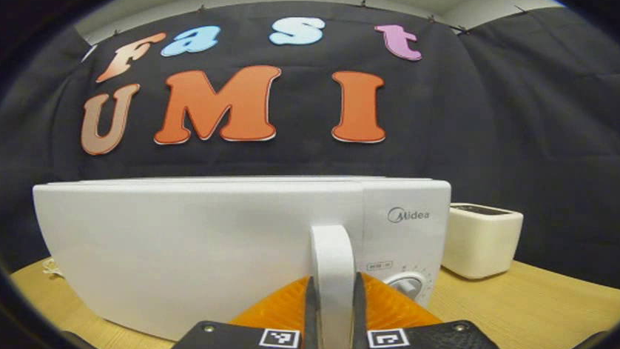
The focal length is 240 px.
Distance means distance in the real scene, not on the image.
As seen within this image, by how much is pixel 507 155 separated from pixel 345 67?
2.112ft

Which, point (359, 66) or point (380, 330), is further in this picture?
point (359, 66)

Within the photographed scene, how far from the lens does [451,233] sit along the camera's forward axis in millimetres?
362

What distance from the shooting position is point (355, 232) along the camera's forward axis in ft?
0.538

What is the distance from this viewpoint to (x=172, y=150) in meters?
0.606

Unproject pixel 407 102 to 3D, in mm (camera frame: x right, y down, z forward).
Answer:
(291, -253, 647)

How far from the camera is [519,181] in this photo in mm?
594

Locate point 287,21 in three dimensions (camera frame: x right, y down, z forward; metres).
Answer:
(-0.087, -0.594, 0.646)

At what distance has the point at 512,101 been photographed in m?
0.628

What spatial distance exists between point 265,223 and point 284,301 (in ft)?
0.220

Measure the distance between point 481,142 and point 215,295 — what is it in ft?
2.717

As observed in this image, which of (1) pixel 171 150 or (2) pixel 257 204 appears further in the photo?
(1) pixel 171 150

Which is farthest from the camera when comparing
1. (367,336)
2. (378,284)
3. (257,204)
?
(257,204)

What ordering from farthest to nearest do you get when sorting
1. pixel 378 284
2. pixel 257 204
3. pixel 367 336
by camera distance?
pixel 257 204 → pixel 378 284 → pixel 367 336

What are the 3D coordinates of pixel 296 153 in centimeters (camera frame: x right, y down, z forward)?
(-3.7, -6.3, 62.7)

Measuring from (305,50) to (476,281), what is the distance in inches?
31.32

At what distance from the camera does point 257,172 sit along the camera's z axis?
0.626 metres

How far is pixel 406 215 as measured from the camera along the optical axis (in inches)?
6.68

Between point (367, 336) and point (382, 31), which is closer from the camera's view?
point (367, 336)

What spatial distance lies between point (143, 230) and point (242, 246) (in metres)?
0.090

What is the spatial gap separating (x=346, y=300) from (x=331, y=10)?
0.933 m

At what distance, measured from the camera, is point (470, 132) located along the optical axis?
2.080ft

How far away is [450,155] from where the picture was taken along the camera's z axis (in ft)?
2.075
